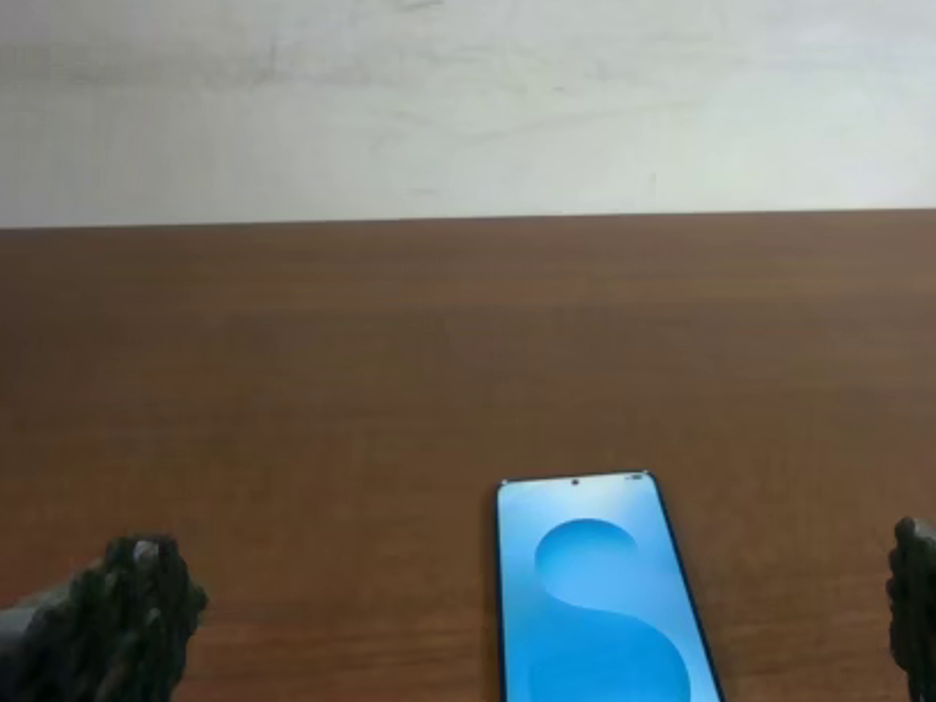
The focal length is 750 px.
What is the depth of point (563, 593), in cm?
29.2
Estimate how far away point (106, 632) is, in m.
0.08
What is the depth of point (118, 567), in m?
0.08
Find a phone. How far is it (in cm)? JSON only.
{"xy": [604, 652], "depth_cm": 26.9}
